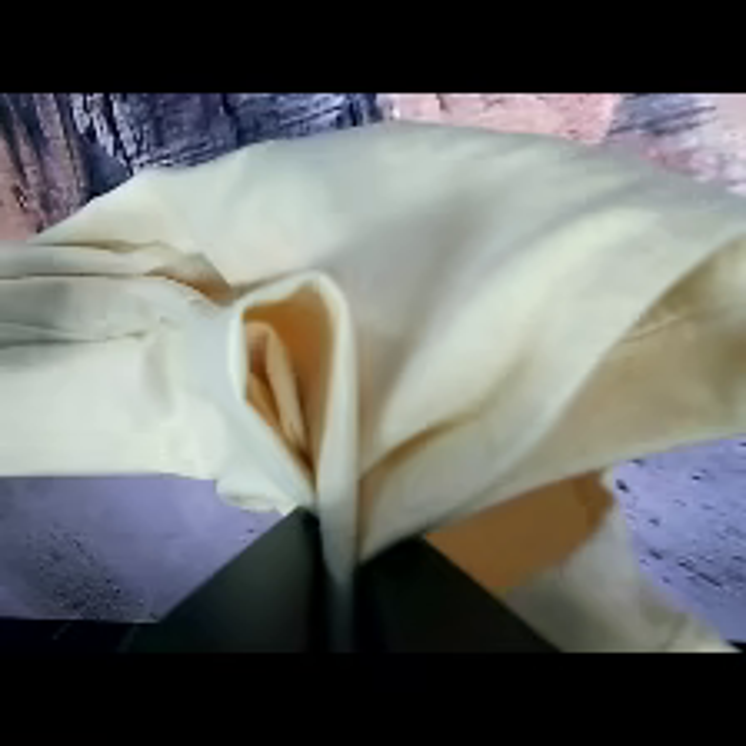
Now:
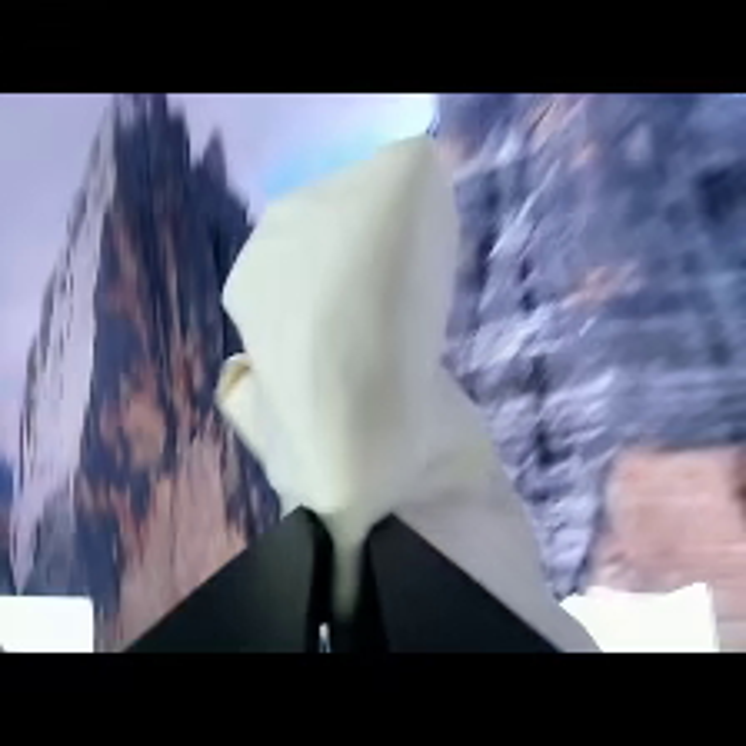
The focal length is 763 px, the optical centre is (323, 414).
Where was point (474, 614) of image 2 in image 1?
on the gripper
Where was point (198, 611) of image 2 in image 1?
on the gripper
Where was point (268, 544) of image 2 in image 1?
on the gripper
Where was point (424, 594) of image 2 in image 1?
on the gripper
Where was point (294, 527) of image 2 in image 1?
on the gripper
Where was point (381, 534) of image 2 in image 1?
on the gripper
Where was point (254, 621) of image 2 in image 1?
on the gripper
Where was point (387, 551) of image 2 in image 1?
on the gripper
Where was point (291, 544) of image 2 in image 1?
on the gripper
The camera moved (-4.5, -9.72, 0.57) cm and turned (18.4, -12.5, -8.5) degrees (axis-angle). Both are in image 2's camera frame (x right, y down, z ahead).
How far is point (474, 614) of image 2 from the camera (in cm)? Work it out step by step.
Same point in image 1: it moves with the camera, so can't triangulate
Depth by eye: about 10.9 cm
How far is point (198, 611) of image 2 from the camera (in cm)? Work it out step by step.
Same point in image 1: it moves with the camera, so can't triangulate
Depth by eye: about 10.9 cm
